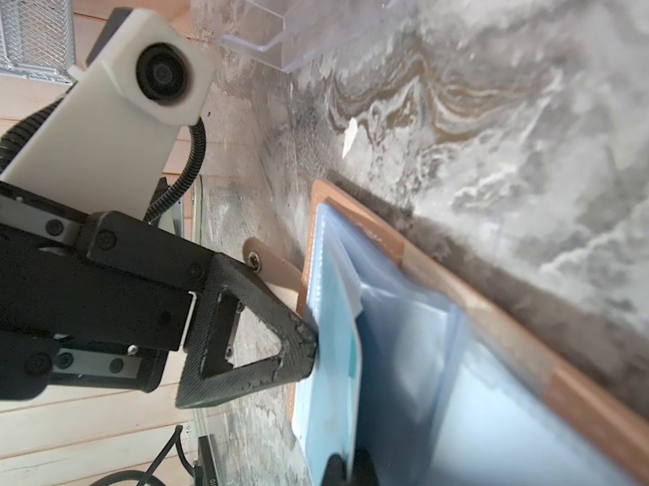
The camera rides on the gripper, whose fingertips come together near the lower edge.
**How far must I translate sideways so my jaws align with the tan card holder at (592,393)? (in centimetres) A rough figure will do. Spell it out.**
right by four centimetres

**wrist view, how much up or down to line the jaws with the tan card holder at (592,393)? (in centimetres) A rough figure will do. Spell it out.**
up by five centimetres

